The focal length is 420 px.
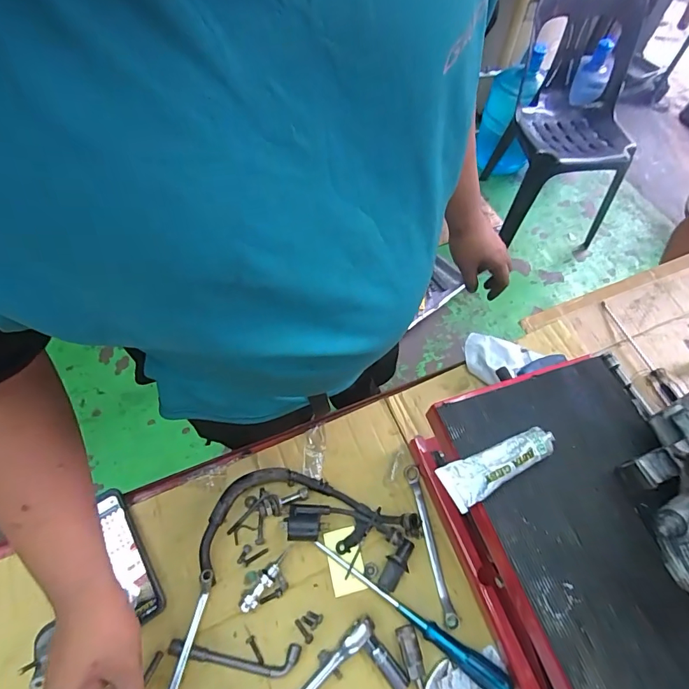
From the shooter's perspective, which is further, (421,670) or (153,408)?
(153,408)

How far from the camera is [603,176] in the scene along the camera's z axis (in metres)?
2.037

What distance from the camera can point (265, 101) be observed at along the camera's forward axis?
18.1 centimetres

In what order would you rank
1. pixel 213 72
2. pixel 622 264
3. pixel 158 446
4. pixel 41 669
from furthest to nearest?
pixel 622 264
pixel 158 446
pixel 41 669
pixel 213 72

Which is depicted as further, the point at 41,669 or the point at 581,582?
the point at 41,669

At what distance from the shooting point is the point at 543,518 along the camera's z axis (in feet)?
1.376

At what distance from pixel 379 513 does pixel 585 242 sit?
176.9cm

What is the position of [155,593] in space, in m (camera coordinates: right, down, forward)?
(-0.227, 0.298, 0.505)

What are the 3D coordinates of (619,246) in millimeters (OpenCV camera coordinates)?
(1185, -421, 1816)

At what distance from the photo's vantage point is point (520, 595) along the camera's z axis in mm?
394

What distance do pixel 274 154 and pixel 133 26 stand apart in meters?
0.069

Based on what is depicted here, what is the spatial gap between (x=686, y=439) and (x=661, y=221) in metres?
2.031

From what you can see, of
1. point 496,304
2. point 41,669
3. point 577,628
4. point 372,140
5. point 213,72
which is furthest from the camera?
point 496,304

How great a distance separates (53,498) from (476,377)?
551mm

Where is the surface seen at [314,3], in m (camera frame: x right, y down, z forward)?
(-0.012, -0.136, 0.169)

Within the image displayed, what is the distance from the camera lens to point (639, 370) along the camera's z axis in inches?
27.08

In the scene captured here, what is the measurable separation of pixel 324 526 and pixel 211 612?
0.532ft

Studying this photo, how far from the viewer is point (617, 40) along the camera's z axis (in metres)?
1.693

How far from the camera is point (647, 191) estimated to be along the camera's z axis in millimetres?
2168

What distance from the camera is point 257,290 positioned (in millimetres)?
239

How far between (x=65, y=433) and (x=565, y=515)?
48.7 centimetres

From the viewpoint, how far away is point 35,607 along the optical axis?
0.505 meters

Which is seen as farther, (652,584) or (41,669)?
(41,669)
